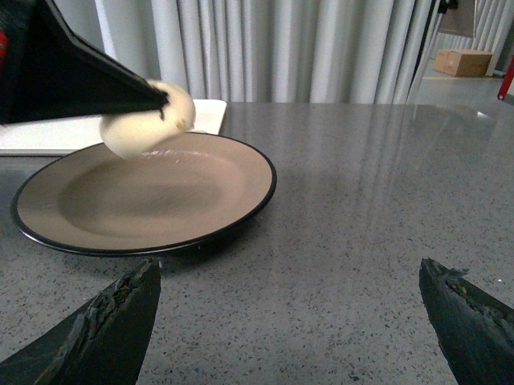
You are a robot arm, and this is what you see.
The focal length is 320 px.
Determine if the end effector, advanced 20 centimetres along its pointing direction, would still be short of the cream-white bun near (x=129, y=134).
no

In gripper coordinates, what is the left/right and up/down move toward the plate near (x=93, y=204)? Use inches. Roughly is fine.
Move 6 inches to the left and 3 inches down.

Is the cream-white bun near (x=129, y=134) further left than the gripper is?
yes

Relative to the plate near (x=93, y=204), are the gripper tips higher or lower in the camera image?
In the camera image, the gripper tips appear lower than the plate near (x=93, y=204).

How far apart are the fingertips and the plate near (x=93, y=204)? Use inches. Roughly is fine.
My estimate: 10 inches.

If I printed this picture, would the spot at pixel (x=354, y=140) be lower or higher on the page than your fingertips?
The spot at pixel (x=354, y=140) is higher in the picture.

